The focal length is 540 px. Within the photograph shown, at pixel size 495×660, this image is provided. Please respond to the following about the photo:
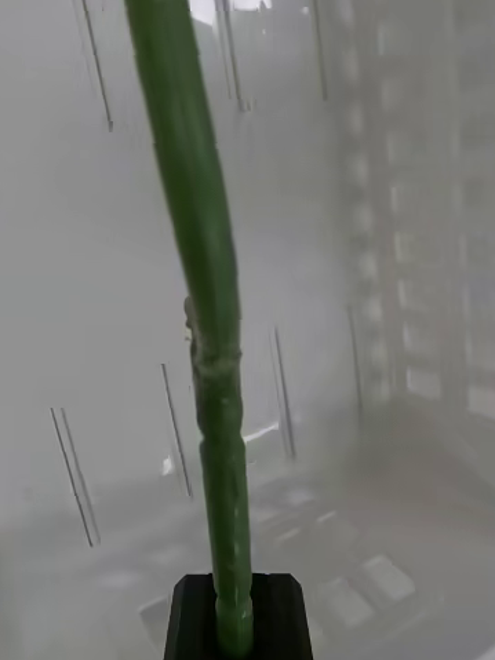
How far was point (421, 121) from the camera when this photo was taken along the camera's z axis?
0.819ft

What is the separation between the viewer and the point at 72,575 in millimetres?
247

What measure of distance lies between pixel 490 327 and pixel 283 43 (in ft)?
0.534

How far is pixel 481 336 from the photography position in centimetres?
25.9

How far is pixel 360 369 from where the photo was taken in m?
0.304

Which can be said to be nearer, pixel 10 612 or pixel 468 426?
pixel 10 612

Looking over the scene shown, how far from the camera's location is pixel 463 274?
0.256 meters

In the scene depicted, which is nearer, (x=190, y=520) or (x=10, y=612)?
(x=10, y=612)

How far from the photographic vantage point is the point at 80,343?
0.755 ft

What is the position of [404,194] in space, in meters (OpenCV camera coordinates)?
(0.077, -0.067, 0.269)

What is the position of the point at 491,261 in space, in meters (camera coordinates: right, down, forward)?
(0.108, -0.031, 0.243)

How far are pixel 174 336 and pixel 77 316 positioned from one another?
1.79 inches

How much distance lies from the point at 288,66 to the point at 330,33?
2.8 centimetres

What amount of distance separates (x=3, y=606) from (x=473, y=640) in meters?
0.198

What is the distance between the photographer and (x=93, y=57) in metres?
0.212

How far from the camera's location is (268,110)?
251 mm

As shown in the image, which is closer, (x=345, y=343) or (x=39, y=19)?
(x=39, y=19)
